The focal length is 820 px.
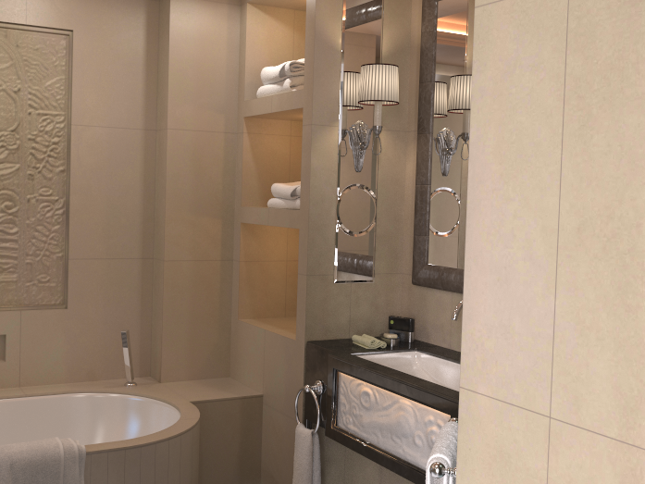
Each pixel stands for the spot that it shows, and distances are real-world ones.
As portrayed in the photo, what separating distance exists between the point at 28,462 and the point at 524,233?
214 cm

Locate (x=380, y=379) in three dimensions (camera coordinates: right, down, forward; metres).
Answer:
(0.21, 0.49, 2.95)

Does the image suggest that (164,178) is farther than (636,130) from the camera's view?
Yes

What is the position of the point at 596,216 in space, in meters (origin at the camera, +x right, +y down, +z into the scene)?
(0.38, -0.04, 1.15)

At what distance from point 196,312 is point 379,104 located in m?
1.42

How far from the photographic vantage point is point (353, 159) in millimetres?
3575

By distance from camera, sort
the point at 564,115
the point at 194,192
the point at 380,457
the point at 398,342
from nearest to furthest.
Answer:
1. the point at 564,115
2. the point at 380,457
3. the point at 398,342
4. the point at 194,192

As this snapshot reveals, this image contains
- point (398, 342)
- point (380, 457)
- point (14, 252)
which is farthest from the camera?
point (14, 252)

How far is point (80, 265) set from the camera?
391 cm

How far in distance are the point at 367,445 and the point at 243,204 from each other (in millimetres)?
1511

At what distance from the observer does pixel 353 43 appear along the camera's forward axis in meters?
3.53

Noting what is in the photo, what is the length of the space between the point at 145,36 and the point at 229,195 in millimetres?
887

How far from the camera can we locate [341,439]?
10.4 feet

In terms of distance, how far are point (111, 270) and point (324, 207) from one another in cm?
118

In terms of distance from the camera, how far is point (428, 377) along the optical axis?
131 inches

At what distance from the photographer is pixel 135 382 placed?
393 centimetres

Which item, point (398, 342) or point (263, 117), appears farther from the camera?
point (263, 117)

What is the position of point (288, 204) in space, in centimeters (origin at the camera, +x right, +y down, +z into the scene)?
(-16, -17, 372)

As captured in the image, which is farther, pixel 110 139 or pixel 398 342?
pixel 110 139

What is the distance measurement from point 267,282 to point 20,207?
4.12ft

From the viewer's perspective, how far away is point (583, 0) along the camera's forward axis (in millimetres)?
1168

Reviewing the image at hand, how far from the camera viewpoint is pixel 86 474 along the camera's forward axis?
9.58ft

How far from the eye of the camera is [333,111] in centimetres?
351
